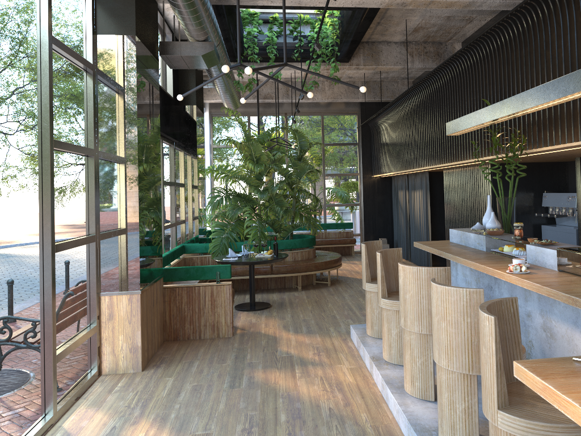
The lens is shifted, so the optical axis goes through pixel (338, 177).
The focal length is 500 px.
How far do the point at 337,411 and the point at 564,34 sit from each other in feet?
12.5

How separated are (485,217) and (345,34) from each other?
3.74 meters

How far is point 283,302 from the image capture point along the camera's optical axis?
7721 mm

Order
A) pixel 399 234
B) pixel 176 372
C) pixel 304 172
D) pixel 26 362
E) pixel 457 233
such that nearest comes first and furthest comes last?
1. pixel 26 362
2. pixel 176 372
3. pixel 457 233
4. pixel 304 172
5. pixel 399 234

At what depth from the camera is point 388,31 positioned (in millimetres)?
8799

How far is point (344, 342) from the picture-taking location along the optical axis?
563 cm

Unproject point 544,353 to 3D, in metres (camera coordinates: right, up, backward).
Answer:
(1.61, -1.37, -3.93)

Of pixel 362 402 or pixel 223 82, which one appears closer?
pixel 362 402

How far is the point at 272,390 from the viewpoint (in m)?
4.30

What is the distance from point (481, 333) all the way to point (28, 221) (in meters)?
3.16

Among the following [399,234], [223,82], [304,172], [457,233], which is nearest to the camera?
[457,233]

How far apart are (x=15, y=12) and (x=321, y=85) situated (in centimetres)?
939

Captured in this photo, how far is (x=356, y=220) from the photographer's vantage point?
13520mm

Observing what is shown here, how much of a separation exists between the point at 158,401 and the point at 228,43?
5435mm

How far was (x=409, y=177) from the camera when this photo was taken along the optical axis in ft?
38.1

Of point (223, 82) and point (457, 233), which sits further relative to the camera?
point (223, 82)

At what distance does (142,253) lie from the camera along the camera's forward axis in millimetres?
4985

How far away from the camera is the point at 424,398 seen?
12.0 ft

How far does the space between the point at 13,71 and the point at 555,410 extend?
3812mm

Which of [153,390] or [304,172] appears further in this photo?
[304,172]

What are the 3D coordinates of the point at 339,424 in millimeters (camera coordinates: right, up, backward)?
(6, -1784, -3637)

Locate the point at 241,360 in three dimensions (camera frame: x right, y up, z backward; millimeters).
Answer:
(-980, -1852, -5098)

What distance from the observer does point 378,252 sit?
4568 millimetres
